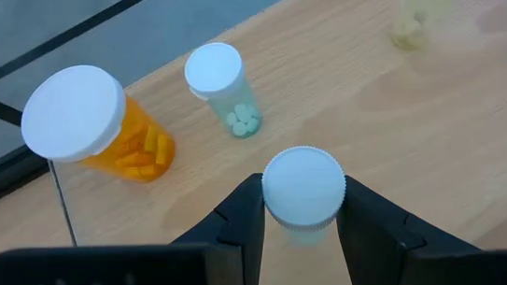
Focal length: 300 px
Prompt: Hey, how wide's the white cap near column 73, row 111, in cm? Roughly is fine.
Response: Somewhere near 4 cm.

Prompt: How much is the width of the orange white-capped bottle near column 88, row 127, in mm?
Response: Maybe 45 mm.

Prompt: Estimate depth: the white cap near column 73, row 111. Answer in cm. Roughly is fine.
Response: 13 cm, roughly.

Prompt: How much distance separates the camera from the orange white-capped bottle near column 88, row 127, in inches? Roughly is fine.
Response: Estimated at 5 in.

